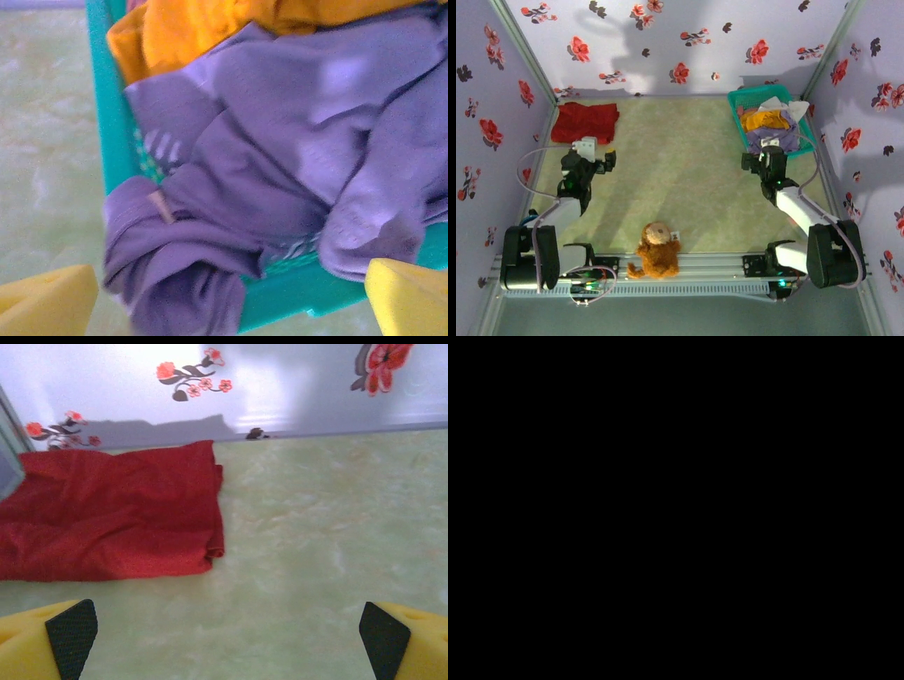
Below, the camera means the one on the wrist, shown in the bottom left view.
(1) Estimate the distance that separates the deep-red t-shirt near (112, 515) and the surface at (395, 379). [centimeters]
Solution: Around 48.9 cm.
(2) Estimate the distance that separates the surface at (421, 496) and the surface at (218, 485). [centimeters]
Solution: Around 26.3 cm.
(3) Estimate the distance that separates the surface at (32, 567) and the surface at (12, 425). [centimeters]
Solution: Around 31.0 cm.
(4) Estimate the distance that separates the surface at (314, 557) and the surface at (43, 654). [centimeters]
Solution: Around 25.8 cm.
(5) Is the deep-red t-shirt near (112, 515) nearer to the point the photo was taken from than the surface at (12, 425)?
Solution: yes
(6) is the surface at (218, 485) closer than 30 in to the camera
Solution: yes
